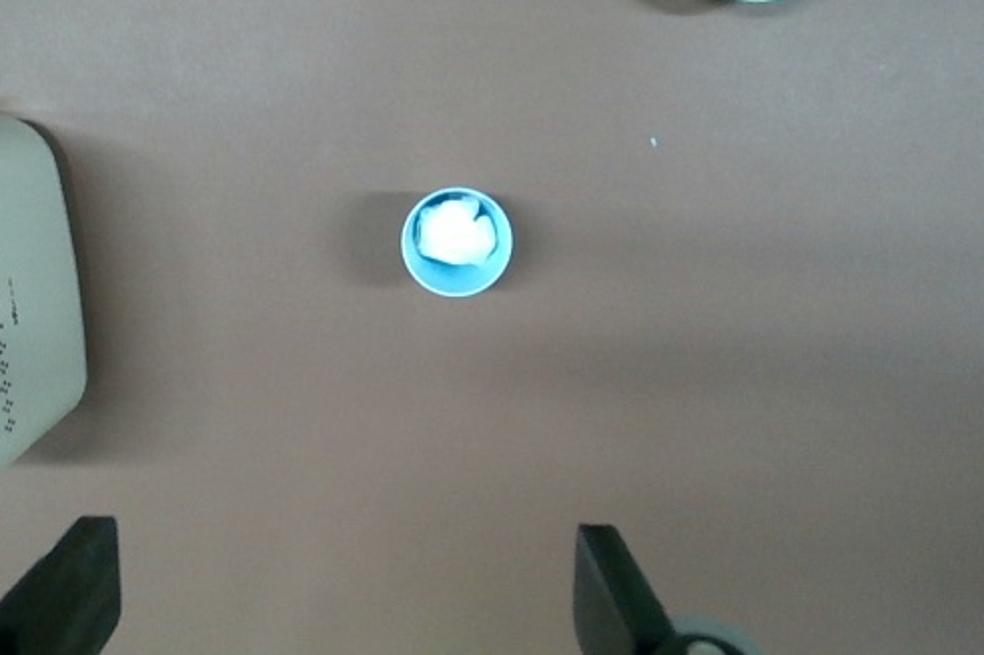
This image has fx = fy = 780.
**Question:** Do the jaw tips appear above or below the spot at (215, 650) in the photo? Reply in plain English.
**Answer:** The jaw tips appear above the spot at (215, 650) in the photo.

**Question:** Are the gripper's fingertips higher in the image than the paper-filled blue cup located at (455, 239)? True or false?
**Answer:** False.

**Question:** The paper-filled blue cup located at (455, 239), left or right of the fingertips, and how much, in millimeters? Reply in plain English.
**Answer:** Lining my fingers up with the paper-filled blue cup located at (455, 239) takes a sideways move of 53 millimeters right.

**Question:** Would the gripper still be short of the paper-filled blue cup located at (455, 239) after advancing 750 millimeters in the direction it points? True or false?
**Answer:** false

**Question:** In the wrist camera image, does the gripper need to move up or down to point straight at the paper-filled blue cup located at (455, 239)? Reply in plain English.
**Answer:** Per the wrist feed, pointing the jaws at the paper-filled blue cup located at (455, 239) needs a move up.

